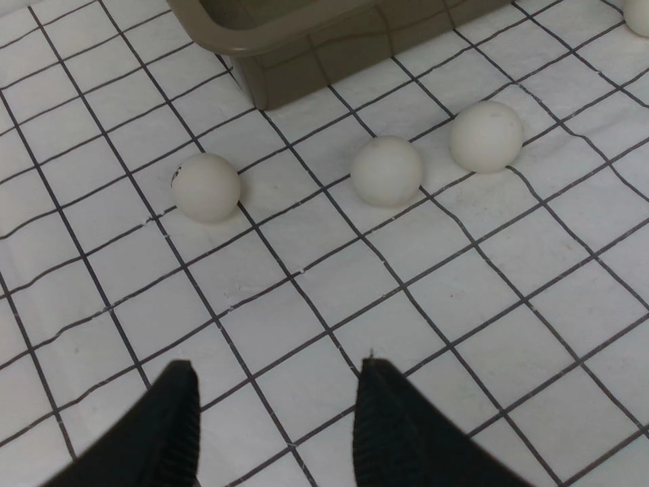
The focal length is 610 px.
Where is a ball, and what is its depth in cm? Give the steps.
Position in the image: (204, 183)
Opposite edges: (179, 166), (233, 210)
Size in pixels = sqrt((233 - 179)**2 + (210 - 166)**2) = 70 px
True size ~ 3.9 cm
Depth = focal length * true size / size in pixels = 610 * 3.9 / 70 = 34.0 cm
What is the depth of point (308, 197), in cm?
36.5
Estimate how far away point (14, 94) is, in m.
0.426
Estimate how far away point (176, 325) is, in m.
0.334
